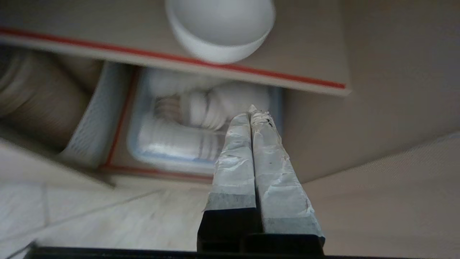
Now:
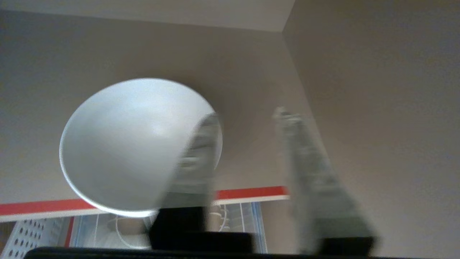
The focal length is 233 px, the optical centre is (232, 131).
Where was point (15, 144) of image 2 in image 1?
[119, 12]
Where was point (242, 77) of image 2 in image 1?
out of view
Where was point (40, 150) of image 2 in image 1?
[135, 19]
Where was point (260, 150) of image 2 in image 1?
[295, 52]
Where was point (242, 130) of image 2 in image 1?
[284, 35]
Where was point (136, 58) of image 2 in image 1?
out of view
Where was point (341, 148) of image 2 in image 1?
[361, 55]
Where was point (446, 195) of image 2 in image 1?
[425, 65]
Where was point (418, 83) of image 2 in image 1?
out of view
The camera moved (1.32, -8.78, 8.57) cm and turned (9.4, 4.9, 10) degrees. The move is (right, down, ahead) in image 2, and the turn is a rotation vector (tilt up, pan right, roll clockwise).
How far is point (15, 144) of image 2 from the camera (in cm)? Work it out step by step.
Same point in image 1: (119, 12)
Lens distortion: small
Corrected for the turn = (119, 12) rotated by (-9.4, -4.9, -10) degrees = (85, 74)
Parallax in x = 85 − 15 = 70 px
Pixels from centre = 85 − 232 = -147 px
Depth = (focal length × move right − pixels from centre × move ahead) ÷ parallax = (233 × 1.32 − (-147) × 8.57) ÷ 70 = (307.56 − (-1259.79)) ÷ 70 = 1567.35 ÷ 70 = 22.4 cm
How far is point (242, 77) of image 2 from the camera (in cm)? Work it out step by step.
Same point in image 1: out of view, so can't triangulate
Estimated depth ≈ 31.3 cm
